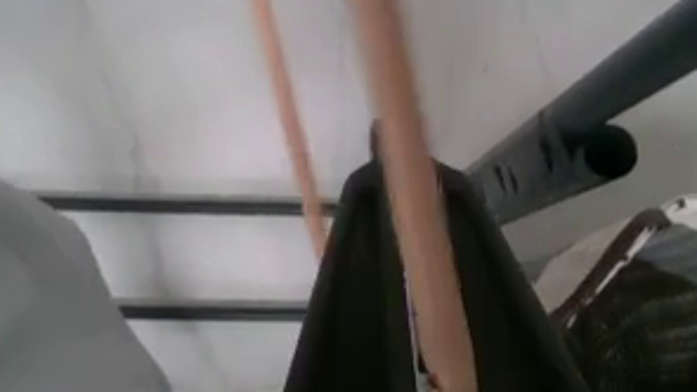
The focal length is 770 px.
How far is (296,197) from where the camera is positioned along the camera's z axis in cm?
105.5

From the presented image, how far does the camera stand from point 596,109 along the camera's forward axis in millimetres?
313

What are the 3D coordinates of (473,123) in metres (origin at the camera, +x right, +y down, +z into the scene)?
(0.178, -0.105, 1.103)

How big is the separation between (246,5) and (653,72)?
0.908 metres

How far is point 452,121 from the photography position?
110.1 centimetres

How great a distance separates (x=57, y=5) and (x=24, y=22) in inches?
2.02

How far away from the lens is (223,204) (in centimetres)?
104.2

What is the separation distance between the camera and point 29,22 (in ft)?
3.501

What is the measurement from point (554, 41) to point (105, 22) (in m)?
0.653

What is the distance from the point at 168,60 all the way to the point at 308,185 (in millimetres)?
269

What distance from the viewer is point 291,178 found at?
1063 millimetres

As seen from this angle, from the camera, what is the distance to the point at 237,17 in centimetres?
109.7

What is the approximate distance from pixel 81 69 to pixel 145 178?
0.181 m

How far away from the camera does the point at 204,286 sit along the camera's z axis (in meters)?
1.026

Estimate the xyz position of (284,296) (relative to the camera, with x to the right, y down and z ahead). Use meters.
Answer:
(-0.089, 0.135, 1.033)

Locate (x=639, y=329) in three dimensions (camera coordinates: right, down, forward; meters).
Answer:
(0.386, 0.177, 1.019)

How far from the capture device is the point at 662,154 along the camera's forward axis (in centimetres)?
112.2
